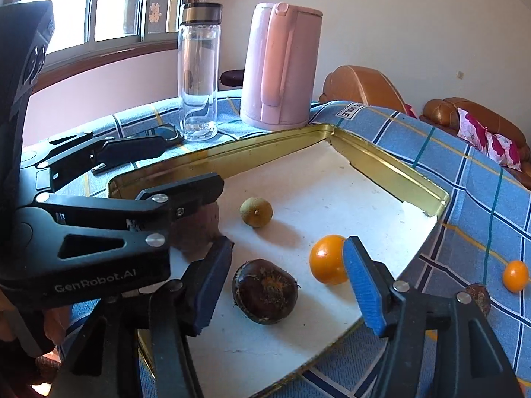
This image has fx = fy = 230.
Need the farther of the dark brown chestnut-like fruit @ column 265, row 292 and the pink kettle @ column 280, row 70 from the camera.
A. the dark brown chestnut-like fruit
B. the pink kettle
B
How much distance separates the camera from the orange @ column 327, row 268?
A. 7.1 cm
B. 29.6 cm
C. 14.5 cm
C
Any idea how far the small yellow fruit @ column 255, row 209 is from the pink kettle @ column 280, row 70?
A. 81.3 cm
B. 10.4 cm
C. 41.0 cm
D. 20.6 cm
D
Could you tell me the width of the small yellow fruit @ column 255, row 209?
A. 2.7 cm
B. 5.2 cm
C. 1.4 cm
A
